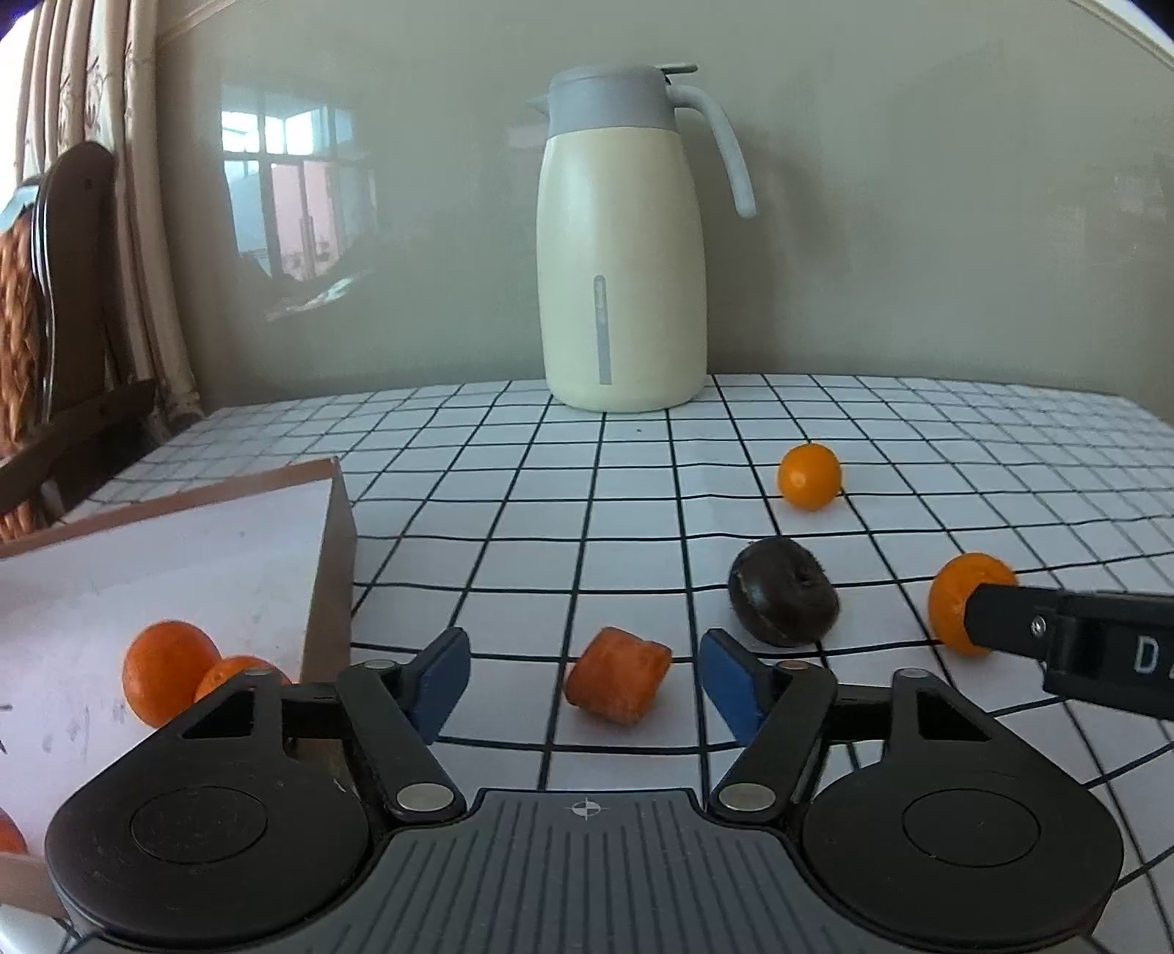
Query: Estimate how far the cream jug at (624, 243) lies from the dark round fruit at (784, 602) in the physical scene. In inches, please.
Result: 11in
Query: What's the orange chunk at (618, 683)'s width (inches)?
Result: 1in
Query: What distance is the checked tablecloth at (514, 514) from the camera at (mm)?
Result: 290mm
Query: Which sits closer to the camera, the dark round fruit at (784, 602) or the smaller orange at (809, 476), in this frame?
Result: the dark round fruit
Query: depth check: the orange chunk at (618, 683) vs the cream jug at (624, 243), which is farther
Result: the cream jug
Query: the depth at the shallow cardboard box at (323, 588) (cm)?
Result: 17cm
